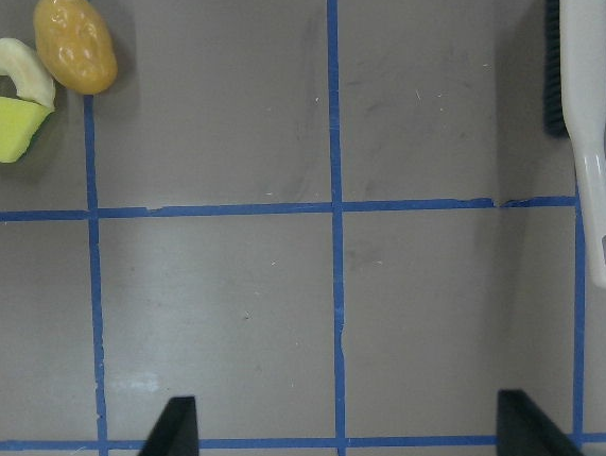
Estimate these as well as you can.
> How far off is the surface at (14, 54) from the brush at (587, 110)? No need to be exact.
20 in
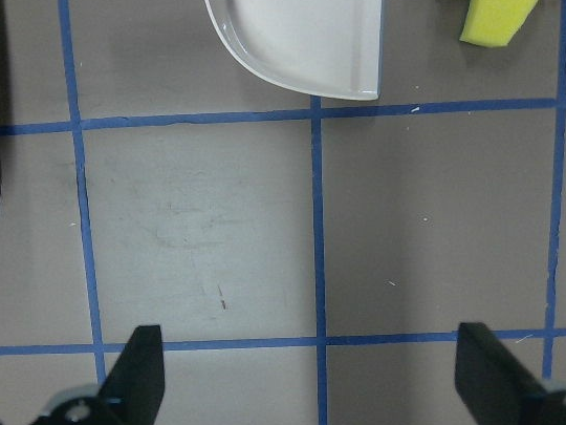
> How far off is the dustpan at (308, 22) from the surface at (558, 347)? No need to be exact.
17 in
